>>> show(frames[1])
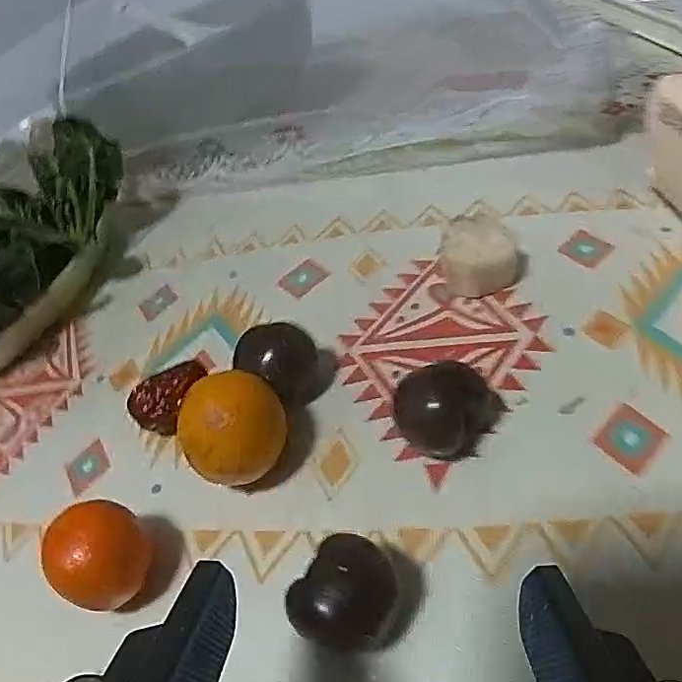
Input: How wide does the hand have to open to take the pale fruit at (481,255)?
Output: Approx. 1.2 in
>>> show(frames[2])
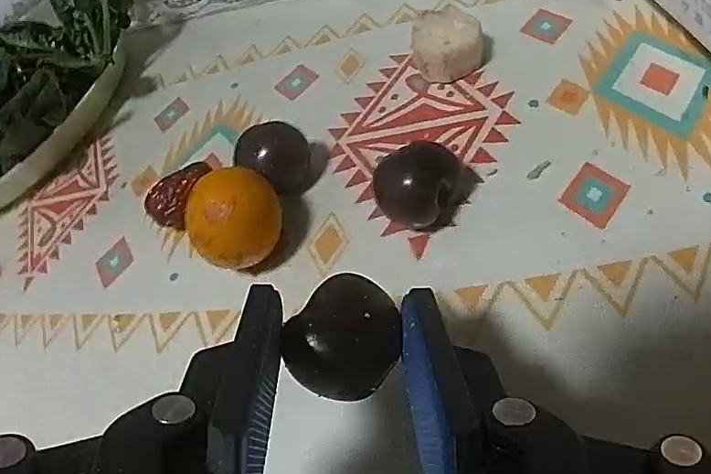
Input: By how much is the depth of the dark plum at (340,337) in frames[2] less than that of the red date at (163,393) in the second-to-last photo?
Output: 3.2 in
